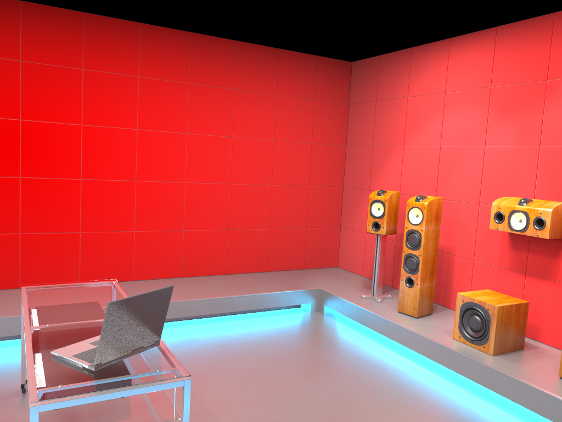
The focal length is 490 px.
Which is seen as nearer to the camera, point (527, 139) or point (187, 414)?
point (187, 414)

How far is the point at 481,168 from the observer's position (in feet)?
13.9

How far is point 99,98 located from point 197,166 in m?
1.14

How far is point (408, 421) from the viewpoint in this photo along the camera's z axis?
295cm

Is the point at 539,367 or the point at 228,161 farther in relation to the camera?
the point at 228,161

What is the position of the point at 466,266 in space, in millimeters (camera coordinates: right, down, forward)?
(1663, 499, 4358)

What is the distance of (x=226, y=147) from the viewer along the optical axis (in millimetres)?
5178

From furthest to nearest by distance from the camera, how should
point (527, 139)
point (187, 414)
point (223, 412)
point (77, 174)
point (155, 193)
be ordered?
1. point (155, 193)
2. point (77, 174)
3. point (527, 139)
4. point (223, 412)
5. point (187, 414)

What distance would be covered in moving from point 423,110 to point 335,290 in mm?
2004

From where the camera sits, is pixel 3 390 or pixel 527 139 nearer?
pixel 3 390

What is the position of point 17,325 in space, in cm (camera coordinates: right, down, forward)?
(-199, 86, 368)

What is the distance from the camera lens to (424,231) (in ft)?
13.4

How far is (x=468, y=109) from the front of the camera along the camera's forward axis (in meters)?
4.34

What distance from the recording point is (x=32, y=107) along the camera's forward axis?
168 inches

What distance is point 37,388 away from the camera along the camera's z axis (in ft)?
5.56

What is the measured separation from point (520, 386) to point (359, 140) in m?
3.34

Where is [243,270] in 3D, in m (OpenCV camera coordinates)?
(-0.42, 0.67, 5.45)

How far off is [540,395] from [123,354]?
2.45m

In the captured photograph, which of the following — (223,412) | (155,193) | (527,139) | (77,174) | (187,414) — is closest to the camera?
(187,414)

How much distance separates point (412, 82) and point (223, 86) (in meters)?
1.95

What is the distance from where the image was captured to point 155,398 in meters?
2.09

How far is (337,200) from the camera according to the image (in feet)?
19.6

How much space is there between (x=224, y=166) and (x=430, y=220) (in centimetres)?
222
